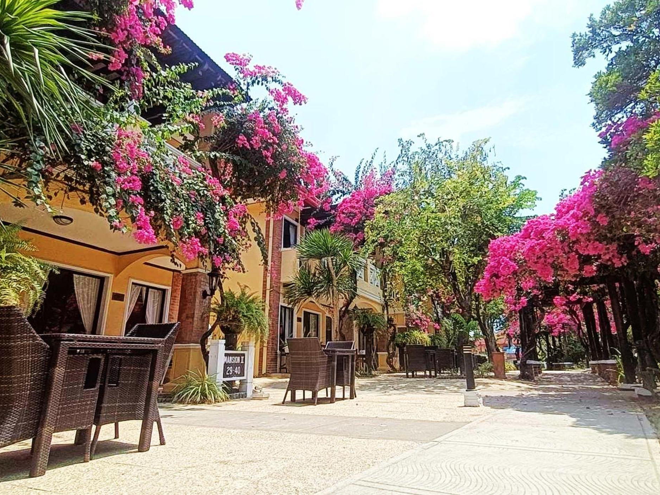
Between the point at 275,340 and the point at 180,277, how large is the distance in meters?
4.17

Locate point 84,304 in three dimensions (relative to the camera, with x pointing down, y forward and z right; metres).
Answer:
(1.20, 8.64, -5.12)

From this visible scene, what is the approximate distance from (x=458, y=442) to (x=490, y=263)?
18.2 ft

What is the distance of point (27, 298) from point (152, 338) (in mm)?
3381

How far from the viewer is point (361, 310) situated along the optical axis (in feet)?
49.8

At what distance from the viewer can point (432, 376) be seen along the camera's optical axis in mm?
13591

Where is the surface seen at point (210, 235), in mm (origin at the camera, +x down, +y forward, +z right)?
(-174, 5920, -1705)

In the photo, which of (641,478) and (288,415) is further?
(288,415)

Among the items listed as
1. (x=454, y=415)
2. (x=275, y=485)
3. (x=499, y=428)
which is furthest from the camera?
(x=454, y=415)

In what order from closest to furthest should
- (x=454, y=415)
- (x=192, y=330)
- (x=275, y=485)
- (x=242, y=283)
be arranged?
(x=275, y=485), (x=454, y=415), (x=192, y=330), (x=242, y=283)

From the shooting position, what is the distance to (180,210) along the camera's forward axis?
5.35 meters

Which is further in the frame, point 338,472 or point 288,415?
point 288,415

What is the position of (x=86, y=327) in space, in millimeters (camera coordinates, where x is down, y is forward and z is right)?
(1684, 8690, -5113)

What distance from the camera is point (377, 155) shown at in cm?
1822

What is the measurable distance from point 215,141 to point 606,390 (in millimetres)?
9480

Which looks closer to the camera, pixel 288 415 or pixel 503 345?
pixel 288 415

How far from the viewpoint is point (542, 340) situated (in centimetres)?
2576

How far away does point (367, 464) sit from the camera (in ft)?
8.93

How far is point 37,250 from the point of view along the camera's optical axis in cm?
776

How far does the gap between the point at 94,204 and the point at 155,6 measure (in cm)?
293

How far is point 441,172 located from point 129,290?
36.7 feet

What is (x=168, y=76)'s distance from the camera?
5.96 m

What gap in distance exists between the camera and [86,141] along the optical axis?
4430 millimetres
